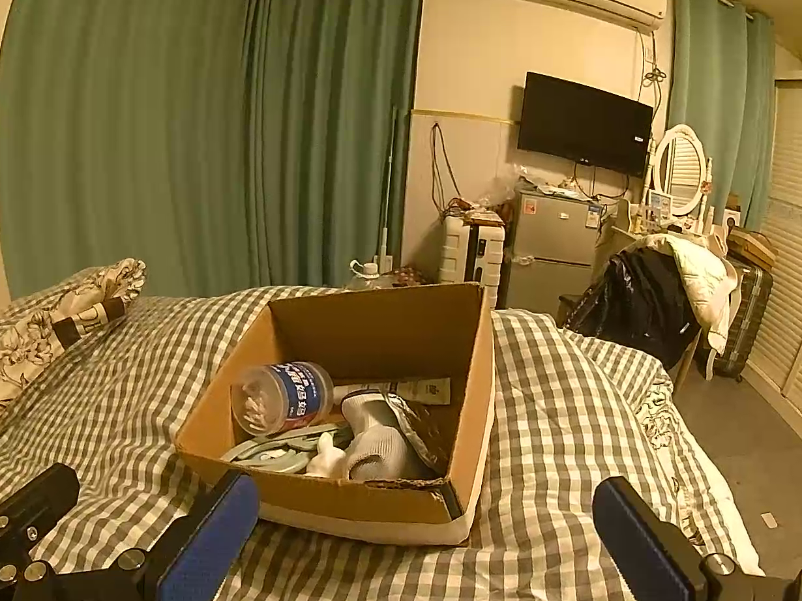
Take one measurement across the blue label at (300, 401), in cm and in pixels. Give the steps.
Physical span ≈ 5.7 cm
Opposite edges: (292, 362), (305, 425)
Span in the image = √((305 − 292)² + (425 − 362)²) = 64 px
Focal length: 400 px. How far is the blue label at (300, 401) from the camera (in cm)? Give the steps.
Distance = focal length × physical span ÷ span in the image = 400 × 5.7 ÷ 64 = 35.6 cm
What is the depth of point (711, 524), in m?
0.32
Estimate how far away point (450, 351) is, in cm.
37.4
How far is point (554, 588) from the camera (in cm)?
20.0
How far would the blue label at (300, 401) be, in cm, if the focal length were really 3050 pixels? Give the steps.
Distance = focal length × physical span ÷ span in the image = 3050 × 5.7 ÷ 64 = 271.6 cm
